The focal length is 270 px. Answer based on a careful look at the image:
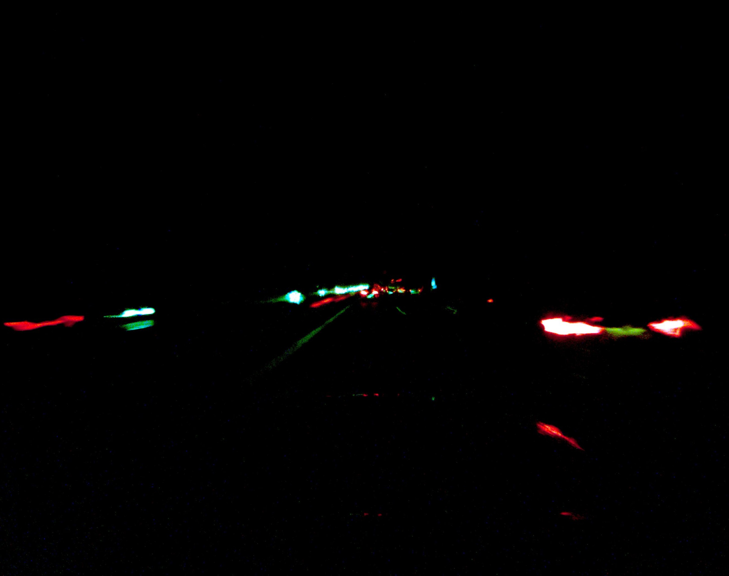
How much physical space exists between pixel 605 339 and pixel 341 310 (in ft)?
54.6

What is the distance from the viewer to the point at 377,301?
29701 millimetres

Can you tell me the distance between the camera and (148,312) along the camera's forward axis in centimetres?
2440

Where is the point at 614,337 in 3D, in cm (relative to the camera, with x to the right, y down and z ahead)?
(226, 46, 252)

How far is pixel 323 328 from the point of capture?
1068cm

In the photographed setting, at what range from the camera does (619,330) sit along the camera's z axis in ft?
8.18

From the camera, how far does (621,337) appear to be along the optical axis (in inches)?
97.0

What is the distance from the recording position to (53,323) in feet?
43.9

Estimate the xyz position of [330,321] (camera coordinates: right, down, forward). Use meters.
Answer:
(-1.85, 1.62, 12.73)

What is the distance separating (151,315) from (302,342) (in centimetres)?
2428

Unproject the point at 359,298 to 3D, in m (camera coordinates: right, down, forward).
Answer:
(-1.17, 1.33, 29.69)

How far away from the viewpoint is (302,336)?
27.8 feet

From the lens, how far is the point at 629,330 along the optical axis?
2.45 m

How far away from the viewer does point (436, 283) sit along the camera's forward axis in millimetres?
65209
